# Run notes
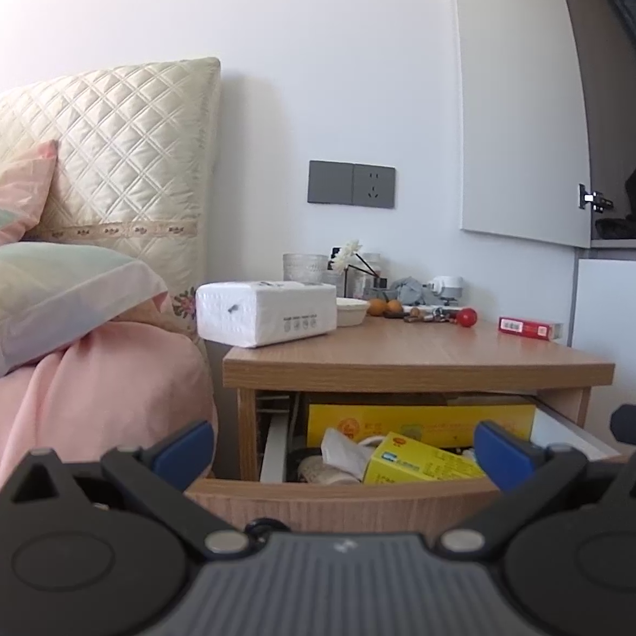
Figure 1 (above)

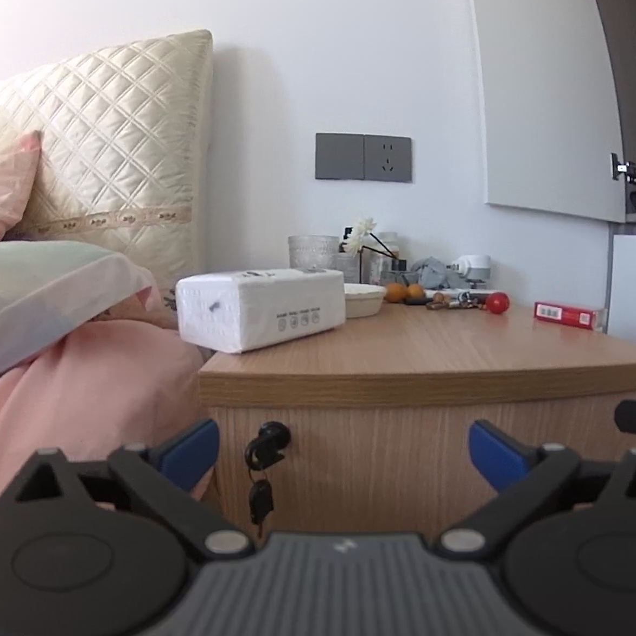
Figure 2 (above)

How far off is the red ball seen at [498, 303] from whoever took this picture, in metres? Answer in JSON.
{"result_m": 0.495}

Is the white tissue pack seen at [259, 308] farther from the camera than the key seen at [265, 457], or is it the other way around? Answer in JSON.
{"result": "white tissue pack"}

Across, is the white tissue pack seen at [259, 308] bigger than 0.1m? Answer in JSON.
{"result": false}

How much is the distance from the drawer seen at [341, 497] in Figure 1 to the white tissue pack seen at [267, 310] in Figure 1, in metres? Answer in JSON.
{"result_m": 0.219}

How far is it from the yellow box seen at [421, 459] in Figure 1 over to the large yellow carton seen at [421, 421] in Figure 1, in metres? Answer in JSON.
{"result_m": 0.093}

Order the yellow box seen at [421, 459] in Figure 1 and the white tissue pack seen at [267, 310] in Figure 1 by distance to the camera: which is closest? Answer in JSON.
{"result": "yellow box"}

